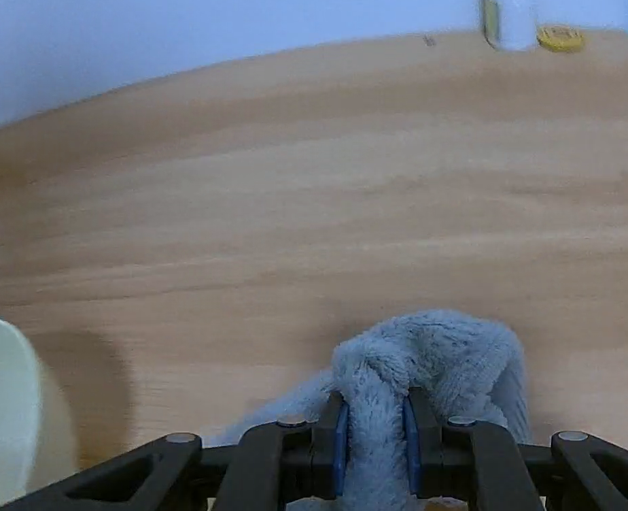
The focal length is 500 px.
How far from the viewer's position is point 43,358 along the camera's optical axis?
0.26 meters

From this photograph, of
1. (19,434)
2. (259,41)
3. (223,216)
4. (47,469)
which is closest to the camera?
(47,469)

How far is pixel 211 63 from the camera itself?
1.380 feet

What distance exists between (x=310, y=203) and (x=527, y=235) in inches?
4.61

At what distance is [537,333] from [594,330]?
0.03 meters

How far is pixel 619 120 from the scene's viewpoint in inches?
10.56

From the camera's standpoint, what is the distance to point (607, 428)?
16.2 cm

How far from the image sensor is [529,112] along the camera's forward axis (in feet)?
0.95

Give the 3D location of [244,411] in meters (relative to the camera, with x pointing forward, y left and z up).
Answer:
(0.208, 0.031, -0.066)

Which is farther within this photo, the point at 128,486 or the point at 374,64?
the point at 374,64

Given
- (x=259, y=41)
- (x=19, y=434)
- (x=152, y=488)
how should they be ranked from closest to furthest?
1. (x=152, y=488)
2. (x=19, y=434)
3. (x=259, y=41)

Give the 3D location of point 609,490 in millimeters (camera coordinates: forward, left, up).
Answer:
(59, -42, -34)

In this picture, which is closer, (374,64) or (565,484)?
(565,484)

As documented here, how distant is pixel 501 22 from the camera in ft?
1.06

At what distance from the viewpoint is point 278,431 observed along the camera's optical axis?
0.09 metres

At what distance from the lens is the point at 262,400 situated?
20.9 cm

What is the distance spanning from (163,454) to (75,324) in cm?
21.6

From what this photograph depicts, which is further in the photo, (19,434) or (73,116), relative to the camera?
(73,116)

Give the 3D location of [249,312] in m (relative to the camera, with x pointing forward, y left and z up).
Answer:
(0.241, 0.031, -0.027)

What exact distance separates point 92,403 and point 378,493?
7.01 inches

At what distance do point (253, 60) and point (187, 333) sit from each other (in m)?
0.26

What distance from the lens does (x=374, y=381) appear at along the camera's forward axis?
0.12 m

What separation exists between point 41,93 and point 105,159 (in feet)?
0.57
